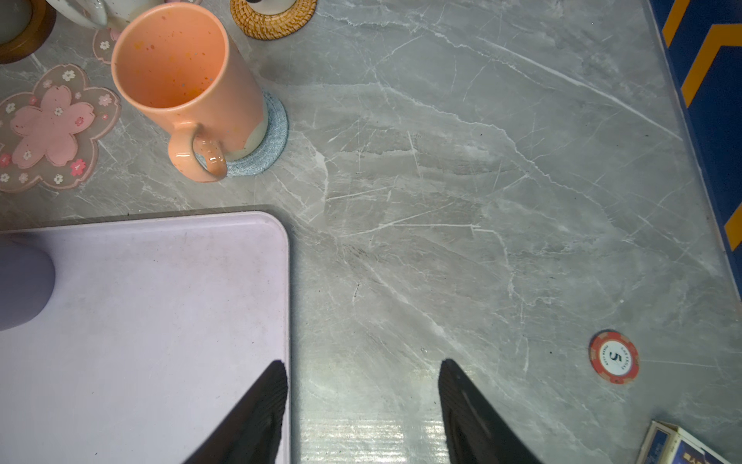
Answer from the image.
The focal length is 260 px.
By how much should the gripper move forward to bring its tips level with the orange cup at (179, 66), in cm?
21.6 cm.
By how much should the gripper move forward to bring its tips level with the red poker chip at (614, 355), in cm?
9.1 cm.
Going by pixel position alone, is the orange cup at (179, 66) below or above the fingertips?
Above.
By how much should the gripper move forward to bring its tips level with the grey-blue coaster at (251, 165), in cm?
21.3 cm.
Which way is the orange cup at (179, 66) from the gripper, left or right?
Left.
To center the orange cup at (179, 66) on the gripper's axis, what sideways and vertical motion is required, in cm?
16.5 cm to the left / 10.1 cm up.
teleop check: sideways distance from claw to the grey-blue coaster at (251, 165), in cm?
11.4 cm to the left.
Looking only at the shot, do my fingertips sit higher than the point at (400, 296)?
No.
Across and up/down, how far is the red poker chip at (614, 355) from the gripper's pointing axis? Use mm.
222 mm to the right / 110 mm down.
